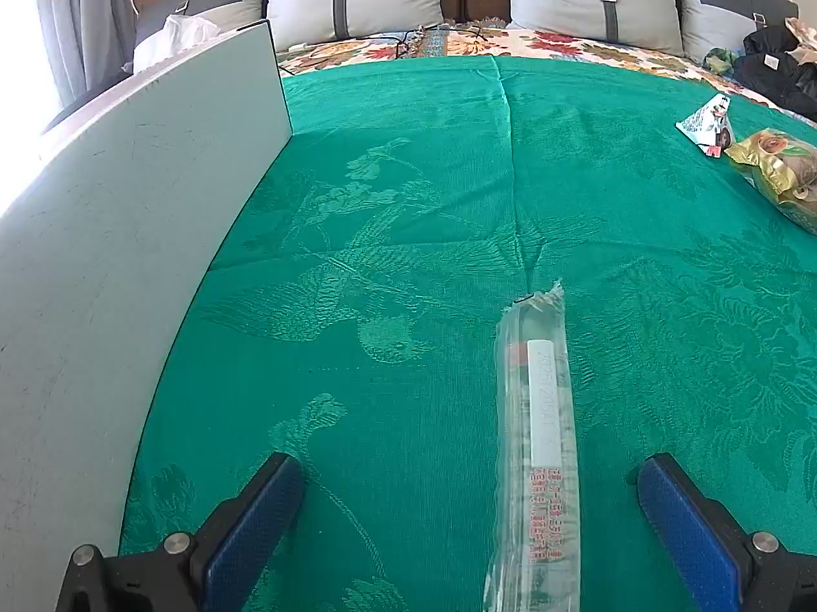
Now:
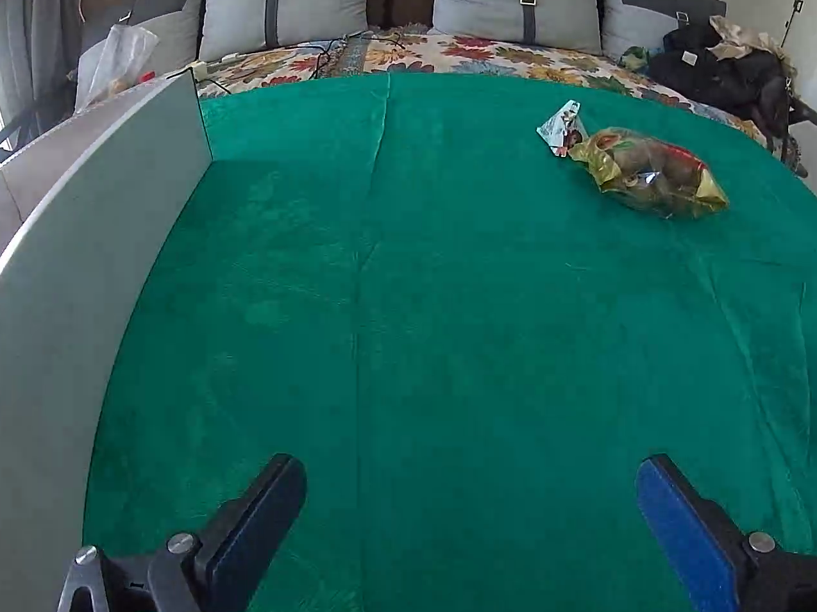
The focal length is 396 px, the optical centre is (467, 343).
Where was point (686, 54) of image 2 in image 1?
[768, 58]
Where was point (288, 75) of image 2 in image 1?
[366, 62]
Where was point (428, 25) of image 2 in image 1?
[506, 20]
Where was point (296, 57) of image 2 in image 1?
[371, 47]
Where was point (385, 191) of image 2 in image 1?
[534, 178]
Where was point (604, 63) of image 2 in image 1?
[689, 64]
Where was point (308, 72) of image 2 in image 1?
[387, 59]
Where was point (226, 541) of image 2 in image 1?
on the gripper
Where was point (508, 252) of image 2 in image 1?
[700, 268]
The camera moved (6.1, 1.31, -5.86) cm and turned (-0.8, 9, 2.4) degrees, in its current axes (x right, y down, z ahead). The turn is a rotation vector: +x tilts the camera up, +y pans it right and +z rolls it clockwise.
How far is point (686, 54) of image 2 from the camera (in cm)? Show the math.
Match in image 1: (768, 58)
Lens distortion: too large to triangulate
Depth ~ 87.6 cm
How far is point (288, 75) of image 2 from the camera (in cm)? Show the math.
Match in image 1: (366, 62)
Lens distortion: too large to triangulate
Depth ~ 64.6 cm
